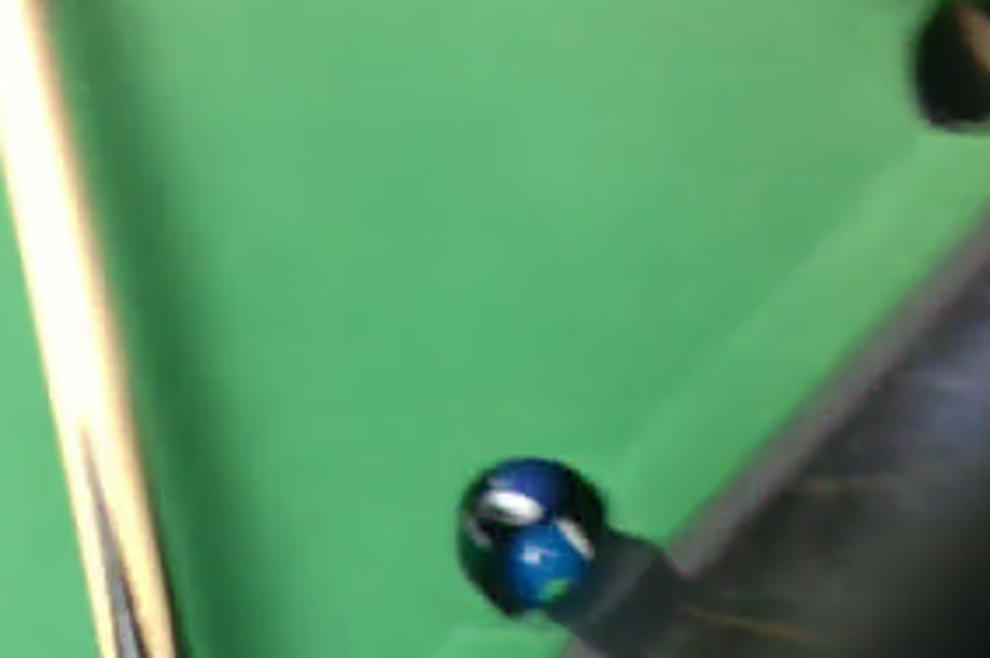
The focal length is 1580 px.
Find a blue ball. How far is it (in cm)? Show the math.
Pixel: (554, 554)
Edges: (514, 593), (578, 529)
Size in pixels = √((578 - 514)² + (593 - 529)²) = 91 px
True size ≈ 1.8 cm
Distance = focal length · true size / size in pixels = 1580 · 1.8 / 91 = 31.3 cm
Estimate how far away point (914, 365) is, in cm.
37.6
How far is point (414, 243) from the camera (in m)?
0.331
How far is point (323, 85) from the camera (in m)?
0.334
